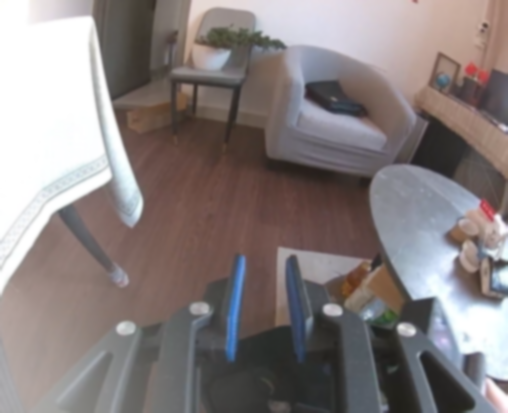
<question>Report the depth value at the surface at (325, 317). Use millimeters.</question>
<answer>78 mm</answer>
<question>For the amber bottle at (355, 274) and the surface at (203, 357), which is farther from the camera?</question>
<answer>the amber bottle at (355, 274)</answer>
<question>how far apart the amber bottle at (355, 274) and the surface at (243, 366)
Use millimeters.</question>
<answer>371 mm</answer>
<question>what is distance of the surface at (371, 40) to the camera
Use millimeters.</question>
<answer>1228 mm</answer>
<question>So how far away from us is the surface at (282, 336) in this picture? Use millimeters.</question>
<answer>419 mm</answer>
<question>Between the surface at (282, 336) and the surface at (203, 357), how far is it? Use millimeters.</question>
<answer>403 mm</answer>
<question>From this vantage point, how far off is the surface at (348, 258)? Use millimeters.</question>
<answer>920 mm</answer>
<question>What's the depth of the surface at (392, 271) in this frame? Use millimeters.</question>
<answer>233 mm</answer>
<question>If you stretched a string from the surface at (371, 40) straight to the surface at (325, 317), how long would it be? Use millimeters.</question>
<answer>1775 mm</answer>
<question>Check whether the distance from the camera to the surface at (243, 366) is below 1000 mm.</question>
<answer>yes</answer>
